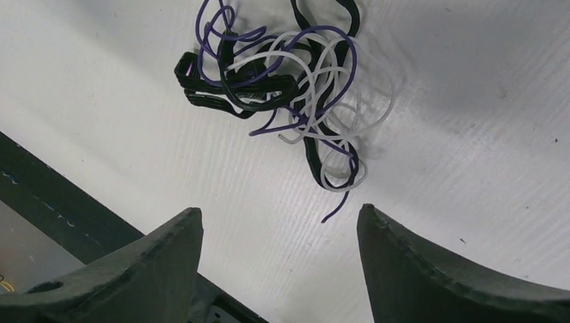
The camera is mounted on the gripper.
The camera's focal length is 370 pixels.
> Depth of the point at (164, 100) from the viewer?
25.8 cm or so.
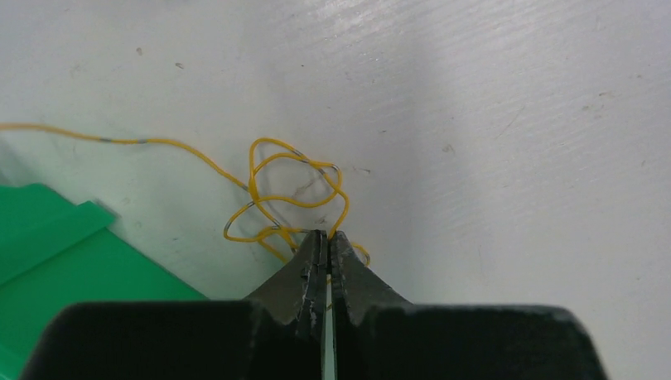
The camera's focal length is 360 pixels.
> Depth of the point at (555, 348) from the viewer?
3.0 cm or so.
